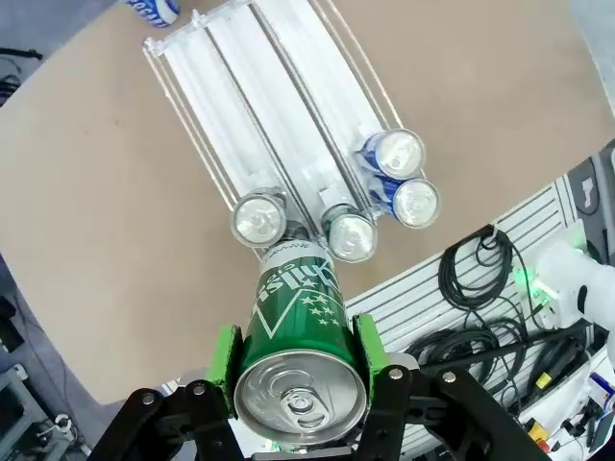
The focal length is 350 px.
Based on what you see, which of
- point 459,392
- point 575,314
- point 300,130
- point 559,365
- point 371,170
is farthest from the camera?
point 559,365

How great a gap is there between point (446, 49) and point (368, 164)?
0.241 m

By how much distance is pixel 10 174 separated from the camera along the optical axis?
1.502ft

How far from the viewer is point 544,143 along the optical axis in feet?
1.554

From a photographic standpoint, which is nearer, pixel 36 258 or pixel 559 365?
pixel 36 258

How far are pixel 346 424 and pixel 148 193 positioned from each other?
452mm

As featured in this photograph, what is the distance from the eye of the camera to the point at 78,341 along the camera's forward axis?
0.527 m

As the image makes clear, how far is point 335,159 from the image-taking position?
466 millimetres

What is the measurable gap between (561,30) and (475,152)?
329 mm

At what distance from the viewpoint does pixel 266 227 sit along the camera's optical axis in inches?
13.41

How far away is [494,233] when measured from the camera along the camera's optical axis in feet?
2.066

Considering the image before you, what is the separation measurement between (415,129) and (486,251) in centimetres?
33.9

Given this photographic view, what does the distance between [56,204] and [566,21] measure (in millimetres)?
968

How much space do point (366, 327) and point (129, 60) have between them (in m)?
0.510

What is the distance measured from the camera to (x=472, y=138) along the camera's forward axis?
1.544 ft

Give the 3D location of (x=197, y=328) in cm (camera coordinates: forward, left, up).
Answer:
(52.2, 17.2, -15.3)

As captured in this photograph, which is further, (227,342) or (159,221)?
(159,221)

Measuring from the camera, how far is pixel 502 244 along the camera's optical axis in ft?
2.112

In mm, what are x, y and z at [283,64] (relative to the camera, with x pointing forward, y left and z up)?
(437, 29, 230)

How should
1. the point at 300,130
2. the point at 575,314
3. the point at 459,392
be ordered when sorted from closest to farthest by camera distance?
the point at 459,392
the point at 300,130
the point at 575,314

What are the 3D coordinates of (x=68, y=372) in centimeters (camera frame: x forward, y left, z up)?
(152.4, 133.0, -78.3)

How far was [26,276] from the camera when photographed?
49.9 cm

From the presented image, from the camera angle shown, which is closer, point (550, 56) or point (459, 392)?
point (459, 392)
